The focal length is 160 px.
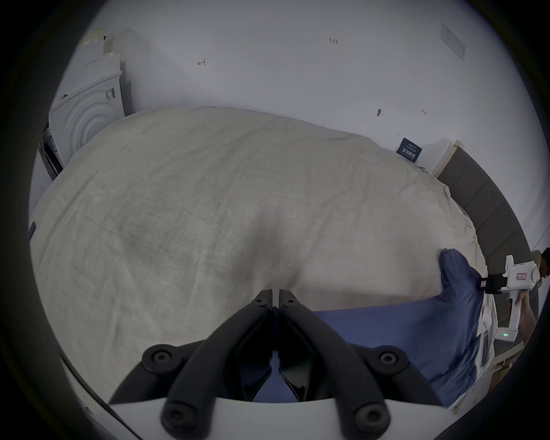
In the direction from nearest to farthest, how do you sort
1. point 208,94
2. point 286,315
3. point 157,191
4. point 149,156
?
1. point 286,315
2. point 157,191
3. point 149,156
4. point 208,94

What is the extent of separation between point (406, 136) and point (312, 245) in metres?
0.984

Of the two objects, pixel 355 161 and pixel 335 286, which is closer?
pixel 335 286

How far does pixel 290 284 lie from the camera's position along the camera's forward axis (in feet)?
0.677

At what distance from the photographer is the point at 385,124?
65.9cm

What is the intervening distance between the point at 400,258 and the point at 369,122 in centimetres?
78.3

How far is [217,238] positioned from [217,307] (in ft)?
0.322

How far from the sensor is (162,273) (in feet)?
0.585

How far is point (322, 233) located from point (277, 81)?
0.791m

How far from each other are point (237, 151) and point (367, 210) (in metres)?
0.344

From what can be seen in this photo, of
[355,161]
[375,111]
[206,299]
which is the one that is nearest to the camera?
[206,299]

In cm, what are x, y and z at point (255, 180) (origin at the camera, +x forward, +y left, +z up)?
(31.8, 3.9, 8.0)

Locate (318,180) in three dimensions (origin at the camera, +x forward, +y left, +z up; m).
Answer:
(0.358, -0.098, 0.092)

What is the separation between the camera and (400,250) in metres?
0.275

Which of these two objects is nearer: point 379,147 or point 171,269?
point 171,269

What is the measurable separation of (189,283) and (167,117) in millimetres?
756

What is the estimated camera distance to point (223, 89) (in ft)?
2.141

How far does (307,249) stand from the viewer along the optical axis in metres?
0.244

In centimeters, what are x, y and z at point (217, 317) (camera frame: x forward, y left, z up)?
(16.3, 6.9, -11.6)

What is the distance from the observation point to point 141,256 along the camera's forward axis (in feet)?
0.601

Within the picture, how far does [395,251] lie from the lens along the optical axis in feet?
0.887

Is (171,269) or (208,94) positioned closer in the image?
(171,269)

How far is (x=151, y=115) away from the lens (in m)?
0.547
